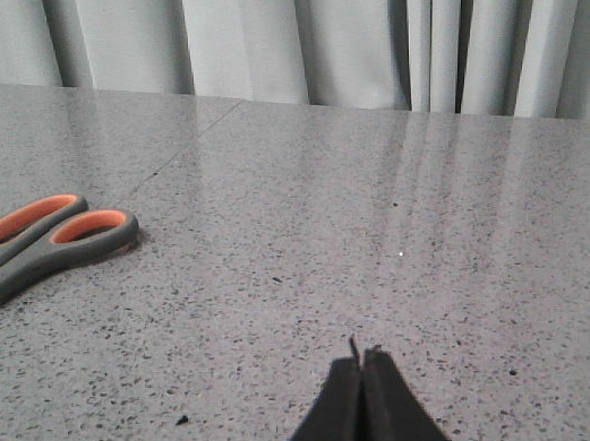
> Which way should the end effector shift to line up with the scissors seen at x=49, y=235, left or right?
Going by the photo, left.
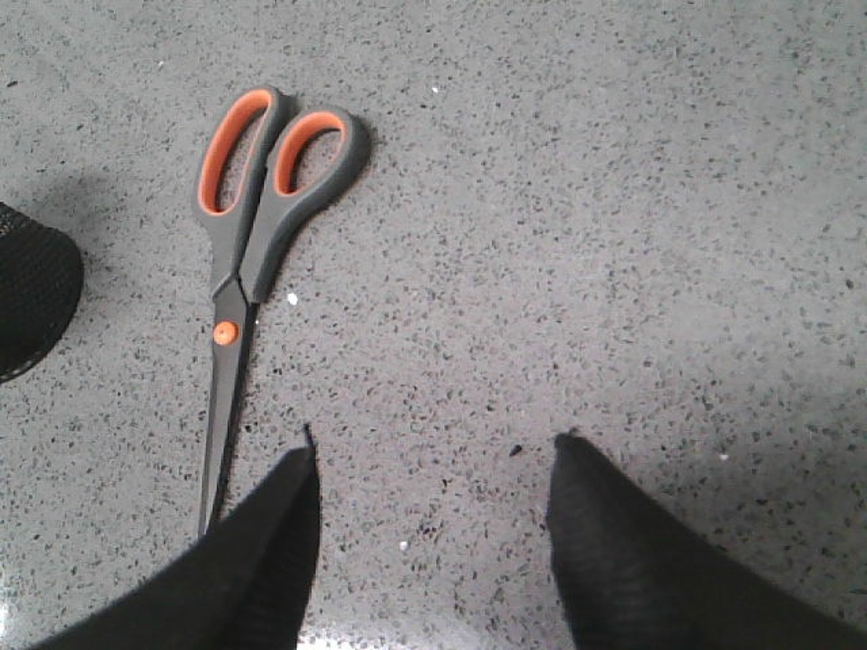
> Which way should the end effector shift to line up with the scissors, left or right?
Going by the photo, left.
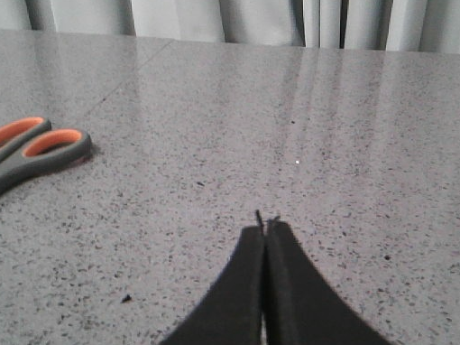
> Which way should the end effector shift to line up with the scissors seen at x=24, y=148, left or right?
Going by the photo, left.
